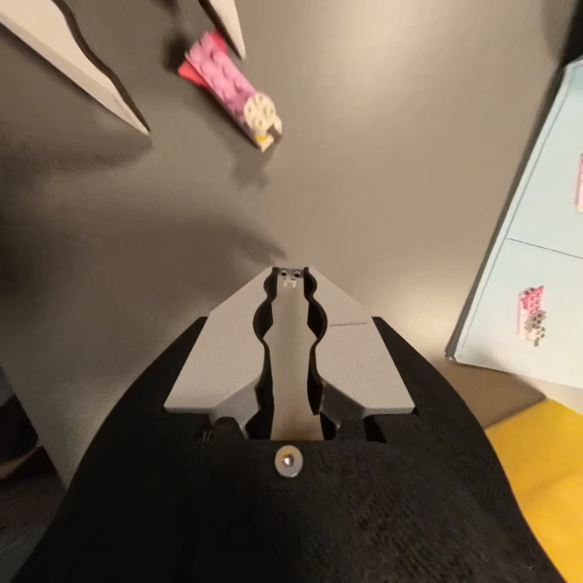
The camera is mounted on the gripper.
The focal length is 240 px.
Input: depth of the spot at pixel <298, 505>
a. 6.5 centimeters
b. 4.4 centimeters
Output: b
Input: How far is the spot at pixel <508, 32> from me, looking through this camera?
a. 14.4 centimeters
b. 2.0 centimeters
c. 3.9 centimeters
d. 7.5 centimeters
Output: a
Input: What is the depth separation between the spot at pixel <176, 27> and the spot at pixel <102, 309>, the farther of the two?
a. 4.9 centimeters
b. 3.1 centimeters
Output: b
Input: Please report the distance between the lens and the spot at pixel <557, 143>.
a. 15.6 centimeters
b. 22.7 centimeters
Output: a
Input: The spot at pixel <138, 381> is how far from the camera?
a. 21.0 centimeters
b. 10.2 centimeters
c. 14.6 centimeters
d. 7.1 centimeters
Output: d
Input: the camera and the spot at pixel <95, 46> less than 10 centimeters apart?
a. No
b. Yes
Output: a
